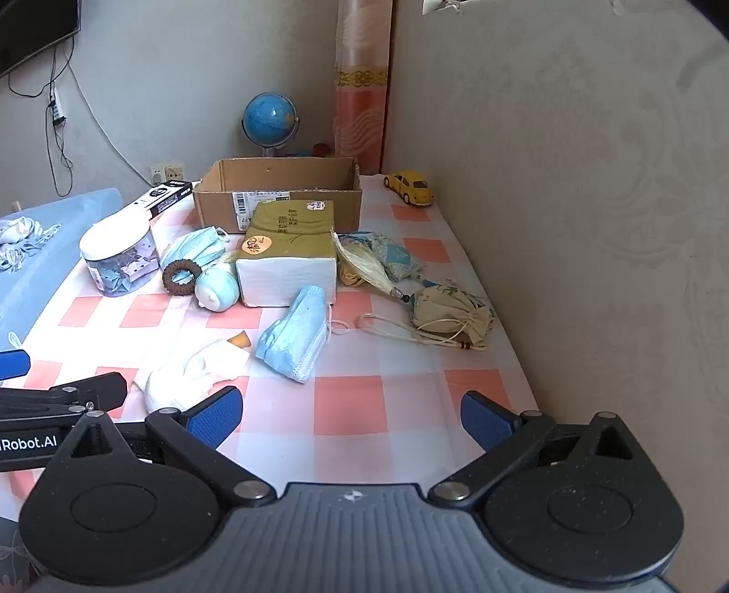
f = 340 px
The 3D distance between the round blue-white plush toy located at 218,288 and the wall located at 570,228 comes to 32.3 centimeters.
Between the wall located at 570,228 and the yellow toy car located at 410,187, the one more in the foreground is the wall.
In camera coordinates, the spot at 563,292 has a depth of 25.2 centimeters.
